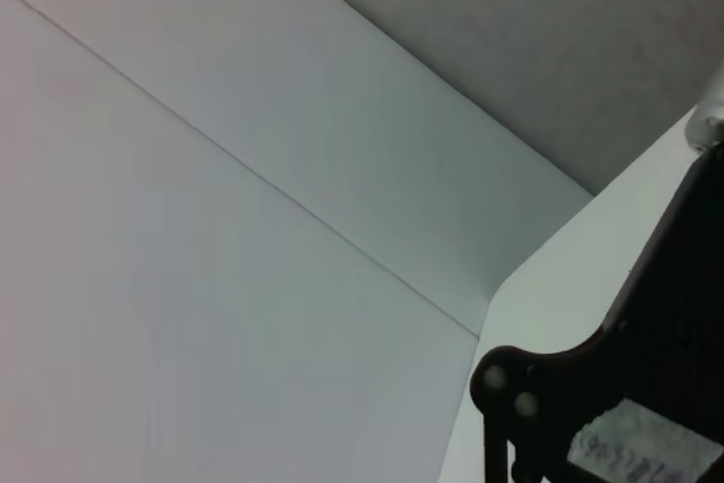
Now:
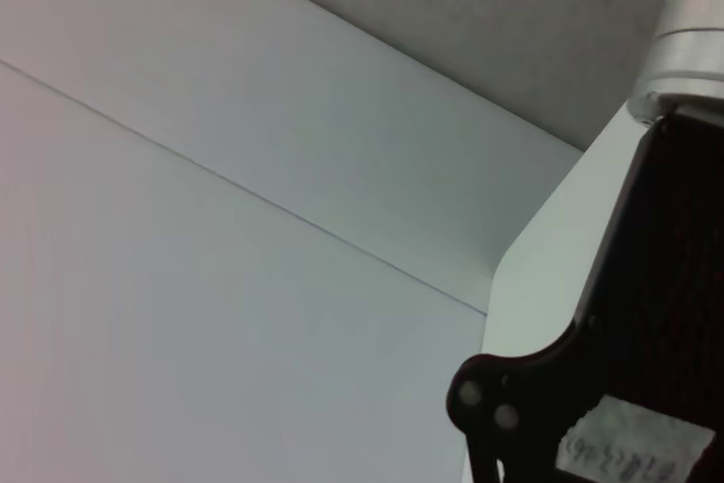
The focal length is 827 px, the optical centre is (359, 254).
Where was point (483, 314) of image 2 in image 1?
[476, 337]
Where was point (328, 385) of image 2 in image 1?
[317, 381]
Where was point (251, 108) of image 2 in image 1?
[277, 99]
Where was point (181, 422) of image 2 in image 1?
[169, 394]
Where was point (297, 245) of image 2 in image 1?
[304, 239]
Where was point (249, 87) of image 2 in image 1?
[278, 79]
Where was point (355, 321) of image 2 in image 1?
[351, 323]
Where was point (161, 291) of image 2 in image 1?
[166, 263]
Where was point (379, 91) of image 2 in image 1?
[403, 103]
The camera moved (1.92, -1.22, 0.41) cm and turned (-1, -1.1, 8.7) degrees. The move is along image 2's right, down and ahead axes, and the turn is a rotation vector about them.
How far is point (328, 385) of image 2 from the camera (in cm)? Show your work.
Match in image 1: (317, 381)
Lens distortion: small
With the camera's turn undone = (317, 381) rotated by (1, 1.1, -8.7) degrees = (351, 370)
Parallax in x = 351 - 328 = 23 px
Pixels from centre = 351 - 359 = -8 px
Depth = (focal length * move right - pixels from centre * move ahead) / parallax = (827 * 1.92 - (-8) * 0.41) / 23 = (1587.84 - (-3.28)) / 23 = 1591.12 / 23 = 69.2 cm
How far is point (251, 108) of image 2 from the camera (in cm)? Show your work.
Match in image 1: (277, 99)
Lens distortion: small
With the camera's turn undone = (277, 99) rotated by (1, 1.1, -8.7) degrees = (269, 97)
Parallax in x = 269 - 251 = 18 px
Pixels from centre = 269 - 359 = -90 px
Depth = (focal length * move right - pixels from centre * move ahead) / parallax = (827 * 1.92 - (-90) * 0.41) / 18 = (1587.84 - (-36.9)) / 18 = 1624.74 / 18 = 90.3 cm
